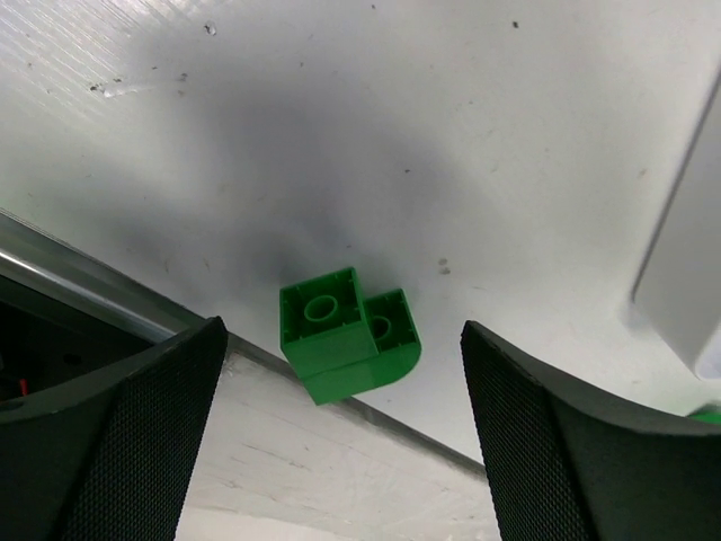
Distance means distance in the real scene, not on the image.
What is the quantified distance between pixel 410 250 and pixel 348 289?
0.096 ft

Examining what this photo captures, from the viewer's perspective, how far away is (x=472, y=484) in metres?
0.301

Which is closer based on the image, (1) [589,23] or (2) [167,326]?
(1) [589,23]

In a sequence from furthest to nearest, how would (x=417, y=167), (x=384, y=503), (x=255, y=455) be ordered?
1. (x=384, y=503)
2. (x=255, y=455)
3. (x=417, y=167)

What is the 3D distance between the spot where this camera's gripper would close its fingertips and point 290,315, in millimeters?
24

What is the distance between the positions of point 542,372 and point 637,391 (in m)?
0.214

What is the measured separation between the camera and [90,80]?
12.1 centimetres

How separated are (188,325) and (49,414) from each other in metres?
0.115

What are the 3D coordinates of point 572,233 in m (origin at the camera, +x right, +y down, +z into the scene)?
(0.088, -0.016, 0.180)

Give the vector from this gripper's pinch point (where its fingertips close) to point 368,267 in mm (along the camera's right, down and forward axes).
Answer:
(10, -20, 27)

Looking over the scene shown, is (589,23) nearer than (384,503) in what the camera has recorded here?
Yes

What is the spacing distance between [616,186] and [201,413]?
16.9cm

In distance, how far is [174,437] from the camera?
0.110 meters

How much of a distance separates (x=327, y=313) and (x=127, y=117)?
3.56 inches

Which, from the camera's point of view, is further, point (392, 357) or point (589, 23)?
point (392, 357)

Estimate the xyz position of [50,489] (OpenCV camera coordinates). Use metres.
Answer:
(-0.047, 0.033, 0.066)

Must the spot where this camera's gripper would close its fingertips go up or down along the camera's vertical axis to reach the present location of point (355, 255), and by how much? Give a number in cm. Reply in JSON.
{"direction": "up", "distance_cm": 2.5}

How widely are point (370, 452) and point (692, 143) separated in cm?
21.4

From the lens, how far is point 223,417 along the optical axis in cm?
21.6

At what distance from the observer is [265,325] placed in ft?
0.614

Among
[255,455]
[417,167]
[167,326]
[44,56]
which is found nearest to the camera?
[44,56]

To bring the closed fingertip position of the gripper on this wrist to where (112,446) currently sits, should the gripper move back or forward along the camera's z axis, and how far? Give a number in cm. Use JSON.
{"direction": "back", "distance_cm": 6.7}

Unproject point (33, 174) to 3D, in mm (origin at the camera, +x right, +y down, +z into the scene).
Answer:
(-100, -31, 134)

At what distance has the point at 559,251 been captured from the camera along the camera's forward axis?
18.5cm

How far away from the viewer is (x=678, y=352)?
7.35 inches

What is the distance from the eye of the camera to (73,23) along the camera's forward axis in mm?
112

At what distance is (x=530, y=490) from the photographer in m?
0.092
